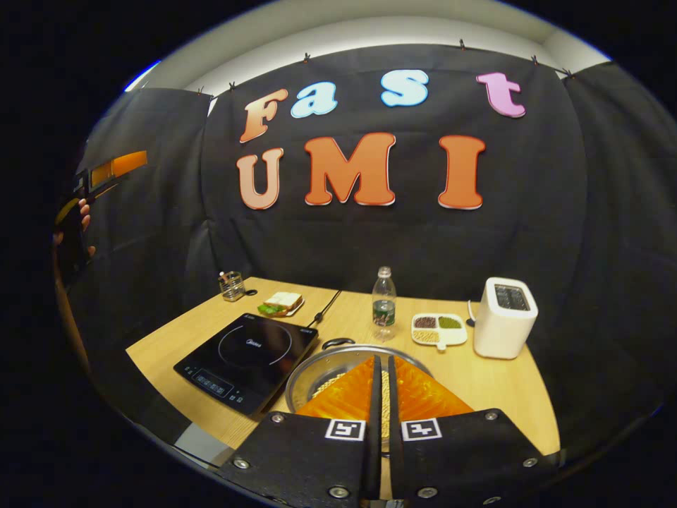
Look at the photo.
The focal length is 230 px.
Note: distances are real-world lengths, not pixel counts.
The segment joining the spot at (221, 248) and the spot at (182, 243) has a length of 0.287 metres.
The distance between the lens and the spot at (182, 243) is 1.111 metres.
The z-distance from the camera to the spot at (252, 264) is 1.082 metres.
